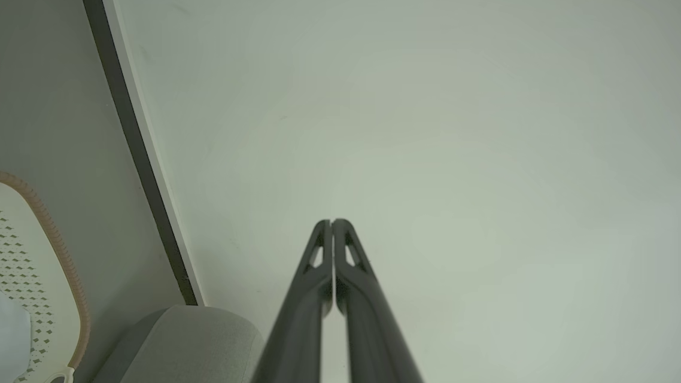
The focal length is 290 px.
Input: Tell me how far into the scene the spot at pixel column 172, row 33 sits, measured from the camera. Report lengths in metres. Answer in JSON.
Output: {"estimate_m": 0.567}
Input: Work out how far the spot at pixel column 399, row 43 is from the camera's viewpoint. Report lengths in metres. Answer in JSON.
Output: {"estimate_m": 0.581}
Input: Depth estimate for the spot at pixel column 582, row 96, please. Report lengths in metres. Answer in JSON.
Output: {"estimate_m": 0.622}
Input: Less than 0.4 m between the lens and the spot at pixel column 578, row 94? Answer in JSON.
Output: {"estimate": false}
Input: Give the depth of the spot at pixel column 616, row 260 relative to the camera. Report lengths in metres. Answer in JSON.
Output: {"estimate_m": 0.819}
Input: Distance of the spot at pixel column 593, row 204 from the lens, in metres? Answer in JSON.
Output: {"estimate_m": 0.741}
